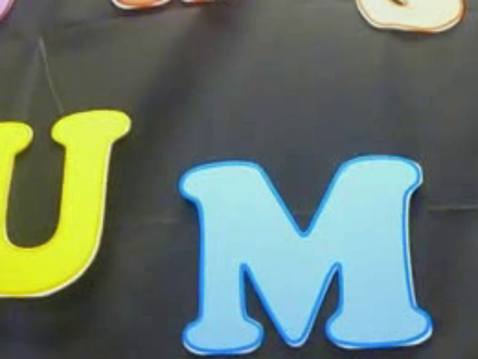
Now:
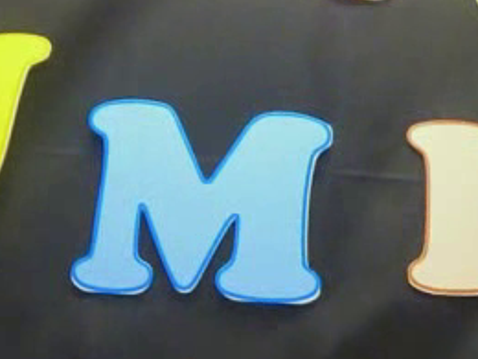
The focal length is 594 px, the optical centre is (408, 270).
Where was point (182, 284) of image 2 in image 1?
[294, 337]
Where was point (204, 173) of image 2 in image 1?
[301, 227]
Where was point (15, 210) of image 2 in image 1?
[120, 283]
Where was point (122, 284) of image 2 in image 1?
[234, 344]
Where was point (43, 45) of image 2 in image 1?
[121, 119]
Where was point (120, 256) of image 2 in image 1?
[229, 317]
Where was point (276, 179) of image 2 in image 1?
[372, 223]
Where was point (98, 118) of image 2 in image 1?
[188, 184]
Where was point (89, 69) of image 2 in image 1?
[171, 137]
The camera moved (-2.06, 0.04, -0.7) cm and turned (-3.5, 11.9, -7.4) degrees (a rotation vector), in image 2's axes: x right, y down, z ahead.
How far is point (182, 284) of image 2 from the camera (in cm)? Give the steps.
Match in image 1: (294, 337)
Lens distortion: too large to triangulate
Depth by eye ≈ 73.3 cm
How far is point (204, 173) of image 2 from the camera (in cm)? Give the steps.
Match in image 1: (301, 227)
Lens distortion: too large to triangulate
Depth by eye ≈ 75.2 cm
